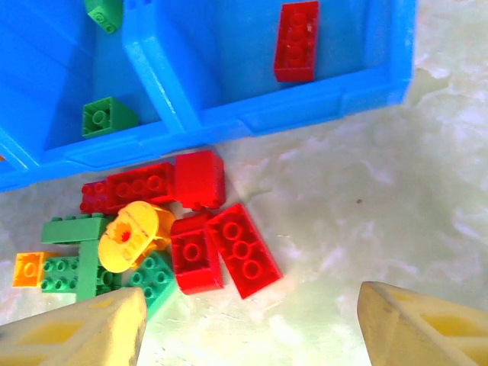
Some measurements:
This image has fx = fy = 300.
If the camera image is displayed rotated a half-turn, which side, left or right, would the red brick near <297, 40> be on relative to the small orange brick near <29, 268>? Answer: left
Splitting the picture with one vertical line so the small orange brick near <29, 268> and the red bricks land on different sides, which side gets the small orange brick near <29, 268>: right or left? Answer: left
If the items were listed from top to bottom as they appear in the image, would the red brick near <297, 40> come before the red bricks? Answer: yes
